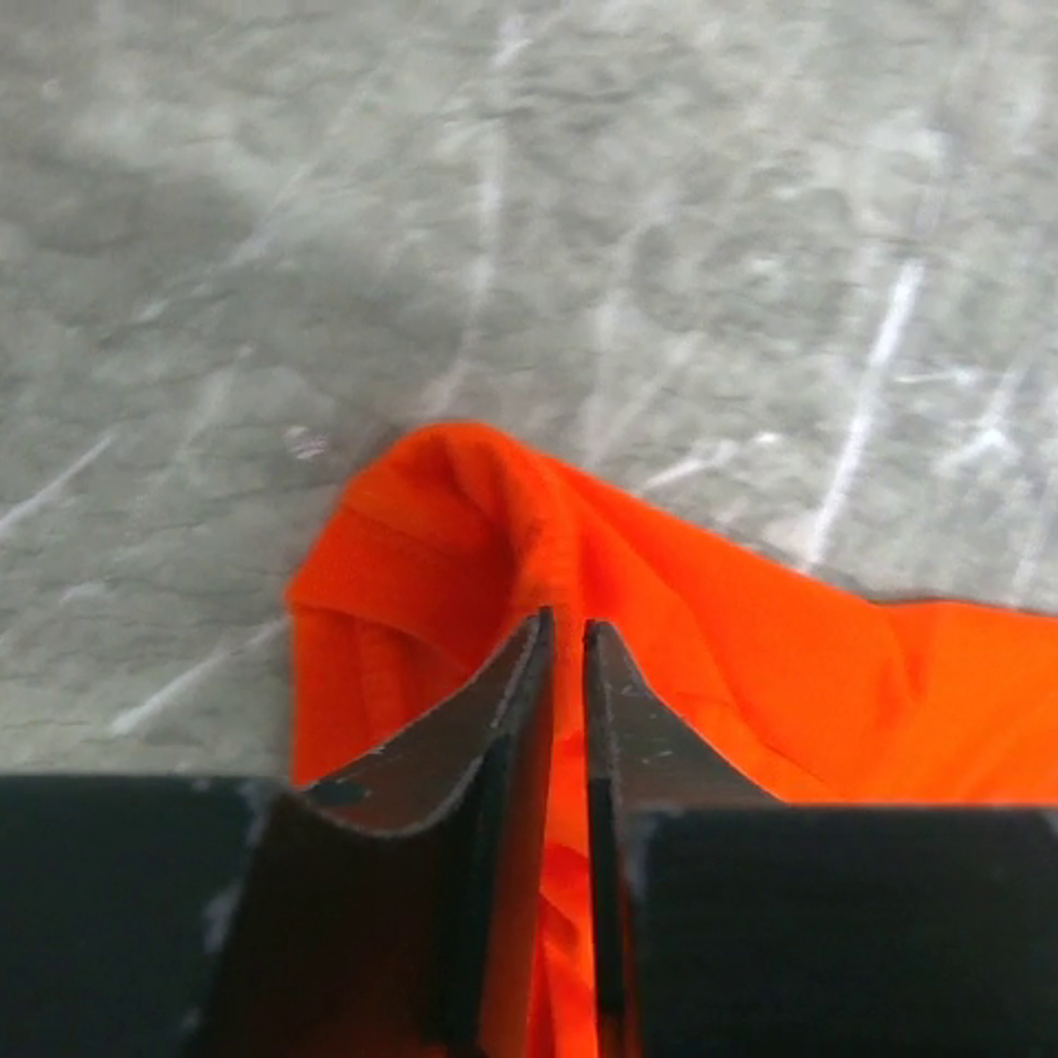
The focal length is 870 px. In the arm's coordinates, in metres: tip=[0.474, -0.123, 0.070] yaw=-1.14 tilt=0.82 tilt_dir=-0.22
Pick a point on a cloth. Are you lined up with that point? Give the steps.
Cloth: pixel (843, 699)
Going straight down, the gripper lands at: (472, 576)
Offset right in the picture ≈ 0.118 m
Offset up in the picture ≈ -0.057 m
Picture right, in the arm's axes = (cos(yaw), sin(yaw)) = (cos(-1.14), sin(-1.14)) = (0.418, -0.909)
Picture up, in the arm's axes = (-sin(yaw), cos(yaw)) = (0.909, 0.418)
Move = offset right × picture right + offset up × picture up = 0.118 × (0.418, -0.909) + (-0.057) × (0.909, 0.418) = (-0.002, -0.131) m
Goal = tip + move = (0.474, -0.123) + (-0.002, -0.131) = (0.472, -0.254) m
Length of the move = √((-0.002)² + (-0.131)²) = 0.131 m
Lined up (within 0.02 m)? 0.131 ≥ 0.02, so no
